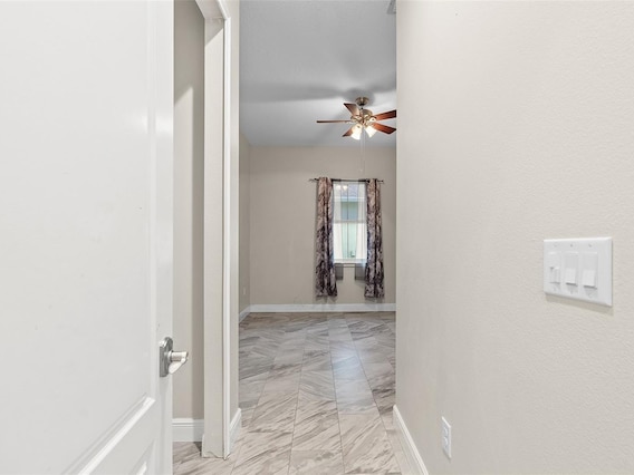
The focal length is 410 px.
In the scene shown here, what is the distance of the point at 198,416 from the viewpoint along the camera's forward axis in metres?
2.28

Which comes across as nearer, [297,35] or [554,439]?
[554,439]

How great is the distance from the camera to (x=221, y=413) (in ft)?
6.94

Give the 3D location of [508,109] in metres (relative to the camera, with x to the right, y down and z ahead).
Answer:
(0.48, -0.32, 1.02)

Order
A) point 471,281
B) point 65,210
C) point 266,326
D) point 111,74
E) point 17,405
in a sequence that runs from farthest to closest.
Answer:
1. point 266,326
2. point 471,281
3. point 111,74
4. point 65,210
5. point 17,405

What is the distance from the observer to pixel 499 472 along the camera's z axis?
3.50ft

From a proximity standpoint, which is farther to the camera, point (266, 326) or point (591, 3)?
point (266, 326)

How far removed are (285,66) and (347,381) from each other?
2.83 meters

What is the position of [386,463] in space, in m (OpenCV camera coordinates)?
(0.35, 1.12, 2.03)

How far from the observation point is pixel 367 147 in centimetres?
685

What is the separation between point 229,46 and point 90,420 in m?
1.94

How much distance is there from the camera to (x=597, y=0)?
703mm

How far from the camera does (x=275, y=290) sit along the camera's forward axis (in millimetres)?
6876

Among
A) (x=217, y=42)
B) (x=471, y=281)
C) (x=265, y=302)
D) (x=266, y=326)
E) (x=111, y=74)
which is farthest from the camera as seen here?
(x=265, y=302)

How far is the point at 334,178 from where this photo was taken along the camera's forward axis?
6.87 metres

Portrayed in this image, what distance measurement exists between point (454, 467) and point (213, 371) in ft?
4.10

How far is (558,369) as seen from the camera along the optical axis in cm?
81

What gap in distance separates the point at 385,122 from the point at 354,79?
1.56 meters

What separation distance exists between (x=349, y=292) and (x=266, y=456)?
15.9 ft

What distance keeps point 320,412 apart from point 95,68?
98.4 inches

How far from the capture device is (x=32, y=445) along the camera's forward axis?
1.74 feet

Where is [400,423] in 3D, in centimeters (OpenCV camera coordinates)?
(45, 101, 222)
